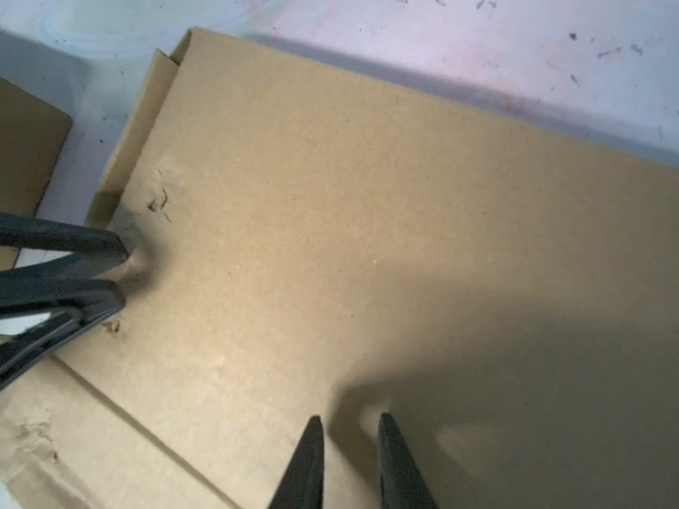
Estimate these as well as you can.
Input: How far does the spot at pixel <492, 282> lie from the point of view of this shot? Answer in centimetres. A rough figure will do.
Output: ~9 centimetres
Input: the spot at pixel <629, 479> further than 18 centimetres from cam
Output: no
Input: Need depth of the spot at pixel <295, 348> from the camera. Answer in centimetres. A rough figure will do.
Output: ~11 centimetres
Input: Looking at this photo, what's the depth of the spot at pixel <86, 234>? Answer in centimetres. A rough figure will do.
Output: ~12 centimetres
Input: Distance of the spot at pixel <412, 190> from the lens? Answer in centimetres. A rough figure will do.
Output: ~10 centimetres
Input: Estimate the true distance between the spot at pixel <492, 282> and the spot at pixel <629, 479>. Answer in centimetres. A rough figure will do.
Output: ~6 centimetres
